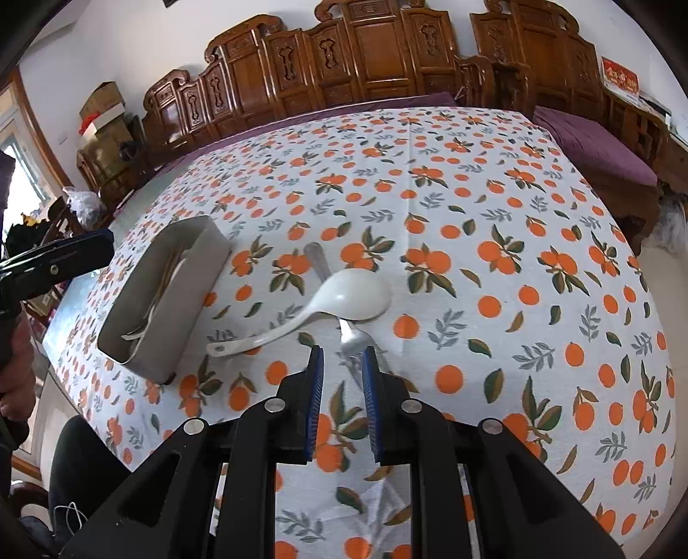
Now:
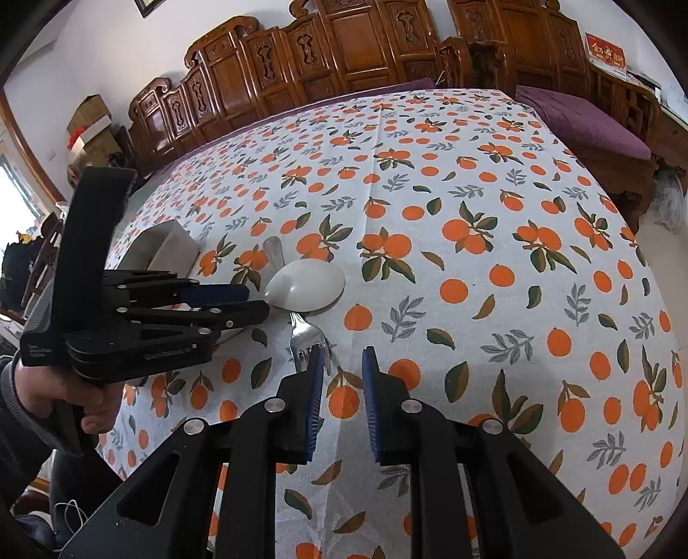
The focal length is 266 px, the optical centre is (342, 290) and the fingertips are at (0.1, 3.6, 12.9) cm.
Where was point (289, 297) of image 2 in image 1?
[338, 304]
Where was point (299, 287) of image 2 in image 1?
[348, 295]
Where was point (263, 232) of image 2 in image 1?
[302, 237]
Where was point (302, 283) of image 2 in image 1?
[350, 291]
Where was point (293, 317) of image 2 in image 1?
[342, 323]
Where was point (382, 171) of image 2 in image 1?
[417, 188]
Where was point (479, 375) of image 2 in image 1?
[511, 380]
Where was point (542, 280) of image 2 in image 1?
[561, 300]
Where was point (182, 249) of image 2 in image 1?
[215, 247]
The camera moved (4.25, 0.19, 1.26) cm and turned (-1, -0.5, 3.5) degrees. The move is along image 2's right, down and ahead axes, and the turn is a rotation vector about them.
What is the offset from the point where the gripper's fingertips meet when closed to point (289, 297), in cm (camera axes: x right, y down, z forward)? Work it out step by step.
Match in image 1: (338, 304)
Lens distortion: small
Without the rotation = (338, 304) rotated by (1, 0.5, -3.5) degrees = (341, 299)
Shift in x = 341 - 289 = 52 px
Pixels from centre = 341 - 342 = -1 px
Depth = (focal length × move right - pixels from centre × move ahead) / shift = (266 × 4.25 - (-1) × 1.26) / 52 = (1130.5 - (-1.26)) / 52 = 1131.76 / 52 = 21.8 cm
Right of the camera = (x - centre x) × depth / focal length = (289 - 342) × 21.8 / 266 = -4.3 cm
Down from the camera = (y - centre y) × depth / focal length = (297 - 290) × 21.8 / 266 = 0.6 cm
From the fingertips = (right, down, depth) - fingertips = (-4.3, 0.6, 21.8) - (0.1, 3.6, 12.9) = (-4.4, -3.0, 8.9) cm
Between the fingers? no
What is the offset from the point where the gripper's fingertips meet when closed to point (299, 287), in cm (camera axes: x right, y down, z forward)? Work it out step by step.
Match in image 1: (348, 295)
Lens distortion: small
Without the rotation = (348, 295) rotated by (1, 0.5, -3.5) degrees = (350, 290)
Shift in x = 350 - 299 = 51 px
Pixels from centre = 350 - 342 = 8 px
Depth = (focal length × move right - pixels from centre × move ahead) / shift = (266 × 4.25 - 8 × 1.26) / 51 = (1130.5 - 10.08) / 51 = 1120.42 / 51 = 22.0 cm
Right of the camera = (x - centre x) × depth / focal length = (299 - 342) × 22.0 / 266 = -3.6 cm
Down from the camera = (y - centre y) × depth / focal length = (287 - 290) × 22.0 / 266 = -0.2 cm
From the fingertips = (right, down, depth) - fingertips = (-3.6, -0.2, 22.0) - (0.1, 3.6, 12.9) = (-3.7, -3.8, 9.1) cm
Between the fingers? no
